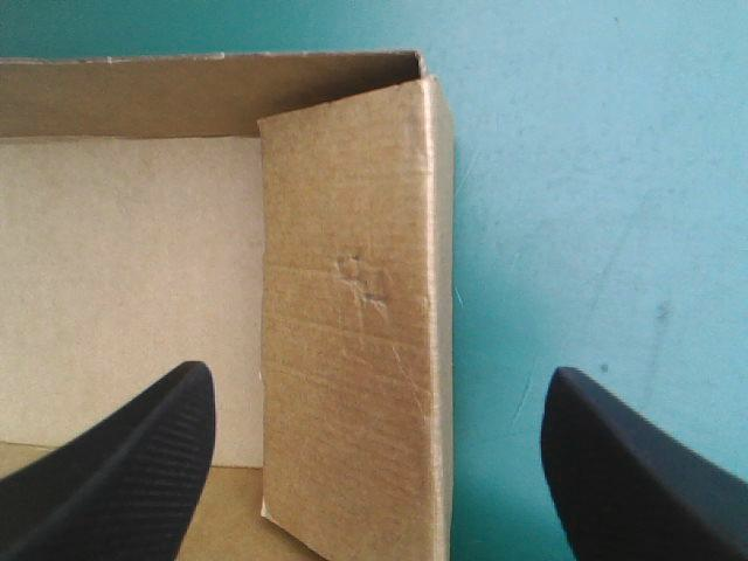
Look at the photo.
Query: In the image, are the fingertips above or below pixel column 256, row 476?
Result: In the image, the fingertips are above pixel column 256, row 476.
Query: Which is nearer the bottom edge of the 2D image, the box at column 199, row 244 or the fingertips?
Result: The fingertips are nearer the bottom of the 2D image than the box at column 199, row 244.
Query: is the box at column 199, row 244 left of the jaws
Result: Yes
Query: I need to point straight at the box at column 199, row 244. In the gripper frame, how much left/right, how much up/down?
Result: Shift 9.3 cm to the left and 3.0 cm down.
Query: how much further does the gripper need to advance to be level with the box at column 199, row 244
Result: Something like 18.3 cm.
